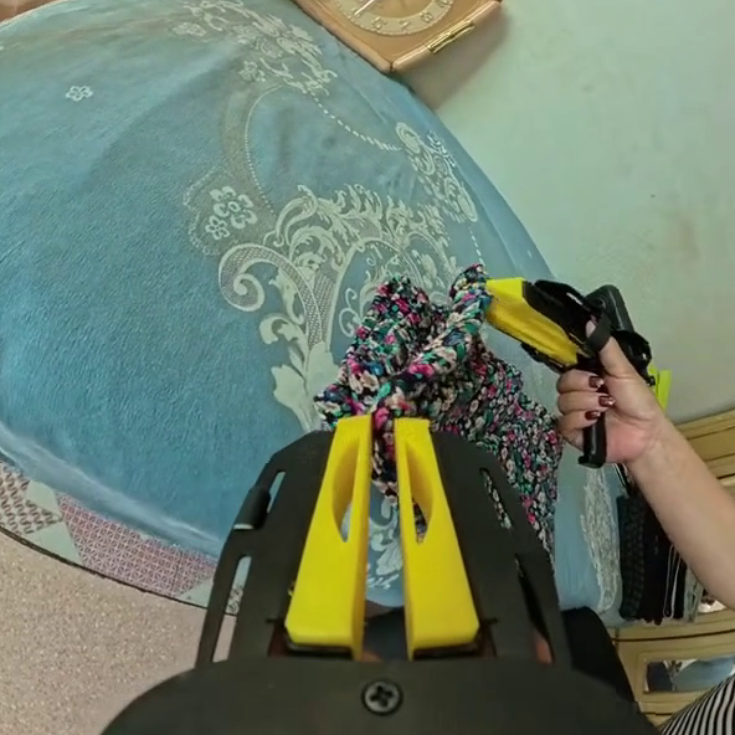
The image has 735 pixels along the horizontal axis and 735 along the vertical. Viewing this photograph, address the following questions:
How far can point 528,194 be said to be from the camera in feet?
4.136

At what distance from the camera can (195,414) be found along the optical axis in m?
0.269

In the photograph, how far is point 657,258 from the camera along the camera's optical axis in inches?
46.19

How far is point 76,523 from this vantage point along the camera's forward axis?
665 millimetres

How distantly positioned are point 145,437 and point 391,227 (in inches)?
20.30

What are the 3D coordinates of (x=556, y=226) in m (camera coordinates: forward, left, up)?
(1.303, -0.778, 0.623)

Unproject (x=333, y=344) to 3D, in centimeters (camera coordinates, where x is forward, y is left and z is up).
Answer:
(40.3, 3.9, 2.7)

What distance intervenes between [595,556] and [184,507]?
1148 millimetres

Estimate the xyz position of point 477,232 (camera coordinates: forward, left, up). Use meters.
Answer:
(0.936, -0.303, 0.389)

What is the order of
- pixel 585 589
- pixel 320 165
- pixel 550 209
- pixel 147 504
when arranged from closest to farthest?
pixel 147 504, pixel 320 165, pixel 585 589, pixel 550 209

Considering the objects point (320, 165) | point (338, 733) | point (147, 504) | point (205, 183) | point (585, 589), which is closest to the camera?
point (338, 733)

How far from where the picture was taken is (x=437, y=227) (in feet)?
2.453

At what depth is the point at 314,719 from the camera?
35 millimetres

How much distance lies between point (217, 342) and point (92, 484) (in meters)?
0.165

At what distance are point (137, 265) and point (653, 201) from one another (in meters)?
1.621

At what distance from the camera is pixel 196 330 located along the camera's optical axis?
29.5cm

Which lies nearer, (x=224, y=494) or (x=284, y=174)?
(x=224, y=494)

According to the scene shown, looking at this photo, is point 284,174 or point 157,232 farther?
point 284,174

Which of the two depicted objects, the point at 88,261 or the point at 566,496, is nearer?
the point at 88,261

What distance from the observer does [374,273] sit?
513 millimetres

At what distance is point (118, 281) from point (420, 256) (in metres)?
0.508

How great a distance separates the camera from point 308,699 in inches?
1.52

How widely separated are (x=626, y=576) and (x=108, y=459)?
68.23 inches
